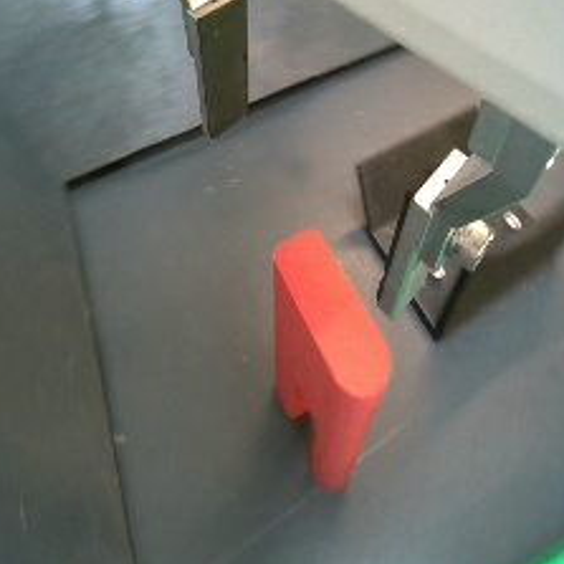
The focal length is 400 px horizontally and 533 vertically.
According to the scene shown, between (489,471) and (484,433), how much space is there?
17 millimetres

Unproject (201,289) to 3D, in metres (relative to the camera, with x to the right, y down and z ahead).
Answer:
(-0.059, 0.004, 0.286)

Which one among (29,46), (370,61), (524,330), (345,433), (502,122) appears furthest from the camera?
(370,61)

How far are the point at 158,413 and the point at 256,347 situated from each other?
70mm

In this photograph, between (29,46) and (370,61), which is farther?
(370,61)

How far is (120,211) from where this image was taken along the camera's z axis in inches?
12.58

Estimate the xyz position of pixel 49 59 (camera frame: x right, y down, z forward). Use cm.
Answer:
(-18.6, -13.4, 30.9)

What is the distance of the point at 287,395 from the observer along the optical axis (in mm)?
233

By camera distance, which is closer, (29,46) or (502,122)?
(502,122)

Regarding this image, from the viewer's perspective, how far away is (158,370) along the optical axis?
0.848 feet

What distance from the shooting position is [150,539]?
21.5 cm

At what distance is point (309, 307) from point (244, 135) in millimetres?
231

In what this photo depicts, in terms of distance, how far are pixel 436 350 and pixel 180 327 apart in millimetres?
173

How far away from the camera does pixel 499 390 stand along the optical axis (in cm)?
25.4

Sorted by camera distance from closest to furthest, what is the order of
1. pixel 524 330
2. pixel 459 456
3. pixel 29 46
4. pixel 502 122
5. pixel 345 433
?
pixel 502 122, pixel 345 433, pixel 459 456, pixel 524 330, pixel 29 46

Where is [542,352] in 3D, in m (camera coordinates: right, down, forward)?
(0.174, 0.036, 0.266)

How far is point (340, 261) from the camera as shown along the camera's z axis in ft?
0.98

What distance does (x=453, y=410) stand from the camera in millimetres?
248

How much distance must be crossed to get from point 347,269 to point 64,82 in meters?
0.25

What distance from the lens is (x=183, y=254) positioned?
300 millimetres

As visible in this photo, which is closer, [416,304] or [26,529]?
[26,529]

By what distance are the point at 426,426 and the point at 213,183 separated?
214 mm

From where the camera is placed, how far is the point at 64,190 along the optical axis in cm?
31.8
